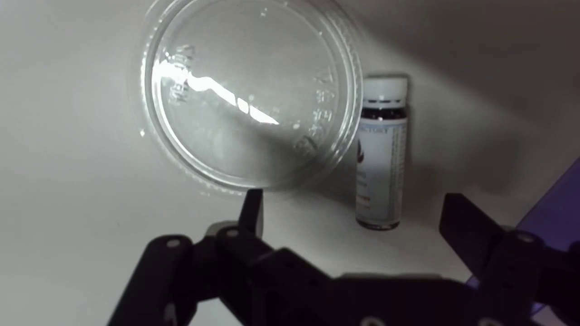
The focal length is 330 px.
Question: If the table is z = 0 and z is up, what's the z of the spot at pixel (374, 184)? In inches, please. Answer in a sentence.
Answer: The spot at pixel (374, 184) is 0.7 in above the table.

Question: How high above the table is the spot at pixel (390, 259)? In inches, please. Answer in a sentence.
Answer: Relative to the table, the height of the spot at pixel (390, 259) is 0.0 in.

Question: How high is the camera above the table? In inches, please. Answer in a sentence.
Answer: The camera is 7.3 in above the table.

